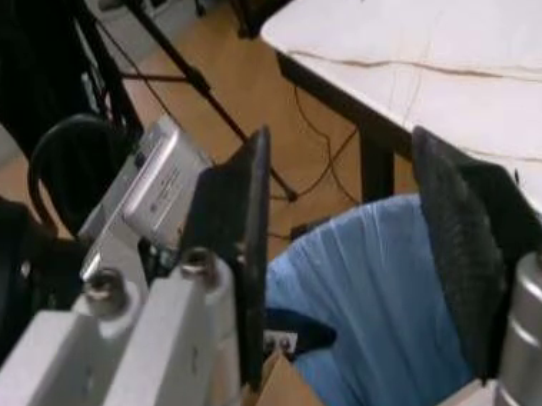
pixel (205, 113) distance from lens	192 centimetres
distance from camera to pixel (268, 63)	200 centimetres
shallower of pixel (405, 37) and pixel (190, 103)	Pixel (405, 37)
distance camera to pixel (501, 115)	31 centimetres
